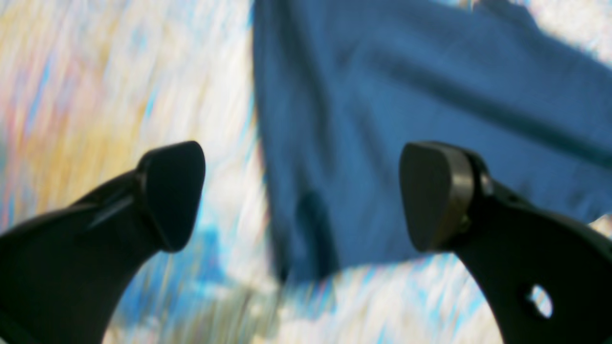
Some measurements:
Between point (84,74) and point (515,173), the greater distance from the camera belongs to point (515,173).
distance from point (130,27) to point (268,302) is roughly 10.5 inches
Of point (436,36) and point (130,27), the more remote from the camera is point (436,36).
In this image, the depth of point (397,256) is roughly 9.5 inches.
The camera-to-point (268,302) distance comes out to 8.3 inches.
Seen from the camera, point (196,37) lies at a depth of 9.4 inches.
